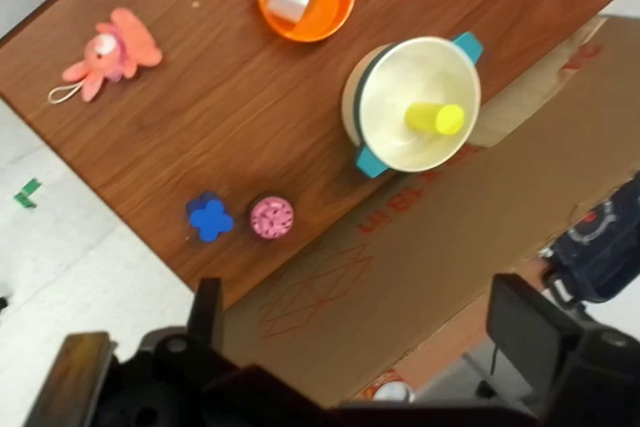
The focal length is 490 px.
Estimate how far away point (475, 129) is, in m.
0.56
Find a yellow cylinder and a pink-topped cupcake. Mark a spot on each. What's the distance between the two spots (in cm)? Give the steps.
Yellow cylinder: at (432, 118), depth ≈ 47.8 cm
Pink-topped cupcake: at (271, 210), depth ≈ 48.2 cm
Offset in the image plane ≈ 18.0 cm
Depth offset = 48.2 − 47.8 = 0.4 cm
Straight-line distance = √(offset in the image plane² + depth offset²) = √(18.0² + 0.4²) = 18.0 cm
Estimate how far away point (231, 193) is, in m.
0.51
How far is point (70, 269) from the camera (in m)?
1.23
